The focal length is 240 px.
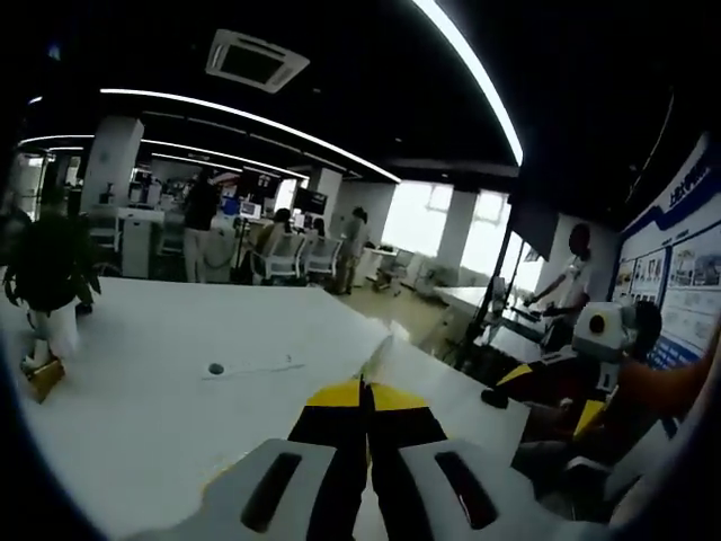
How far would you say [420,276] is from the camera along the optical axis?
5321 mm

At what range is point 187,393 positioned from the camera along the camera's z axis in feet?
1.115

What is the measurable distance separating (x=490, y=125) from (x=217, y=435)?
142.19 inches

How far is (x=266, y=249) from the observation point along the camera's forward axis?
2.619 meters

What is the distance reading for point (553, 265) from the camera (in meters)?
3.473

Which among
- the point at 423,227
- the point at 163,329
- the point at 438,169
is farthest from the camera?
the point at 423,227

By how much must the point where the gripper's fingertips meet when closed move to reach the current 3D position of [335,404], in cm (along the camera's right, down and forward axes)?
(-0.9, 0.1, -4.3)

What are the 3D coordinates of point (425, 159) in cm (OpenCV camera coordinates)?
(123.6, -227.4, 442.8)

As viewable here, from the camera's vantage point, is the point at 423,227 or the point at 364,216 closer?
the point at 364,216

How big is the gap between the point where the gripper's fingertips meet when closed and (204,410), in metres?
0.428

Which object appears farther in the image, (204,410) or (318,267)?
(318,267)

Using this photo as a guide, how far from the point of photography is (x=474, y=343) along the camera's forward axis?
2.718 feet

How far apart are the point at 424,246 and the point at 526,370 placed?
544.1cm

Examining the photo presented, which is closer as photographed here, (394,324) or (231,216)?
(394,324)

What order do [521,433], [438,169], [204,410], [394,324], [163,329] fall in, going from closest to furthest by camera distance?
[204,410], [521,433], [163,329], [394,324], [438,169]

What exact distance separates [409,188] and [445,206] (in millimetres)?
1145

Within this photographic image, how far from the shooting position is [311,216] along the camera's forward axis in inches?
152.12

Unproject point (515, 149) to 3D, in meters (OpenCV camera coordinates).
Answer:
(1.771, -1.424, 2.137)

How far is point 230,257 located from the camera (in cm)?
284.5

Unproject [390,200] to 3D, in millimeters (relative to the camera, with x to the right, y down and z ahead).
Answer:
(667, -1852, 6102)

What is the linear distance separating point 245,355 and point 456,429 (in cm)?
57.6

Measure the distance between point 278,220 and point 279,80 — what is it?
1688mm

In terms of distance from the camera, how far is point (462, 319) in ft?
10.986

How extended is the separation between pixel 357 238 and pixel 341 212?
11.026 feet

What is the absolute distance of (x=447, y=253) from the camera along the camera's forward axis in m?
5.097

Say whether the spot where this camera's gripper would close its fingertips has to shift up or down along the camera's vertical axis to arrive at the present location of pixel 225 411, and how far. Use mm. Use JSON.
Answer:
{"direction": "down", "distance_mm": 226}

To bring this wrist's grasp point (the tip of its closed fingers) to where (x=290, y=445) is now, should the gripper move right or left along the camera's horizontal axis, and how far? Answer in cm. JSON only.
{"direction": "left", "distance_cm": 1.9}
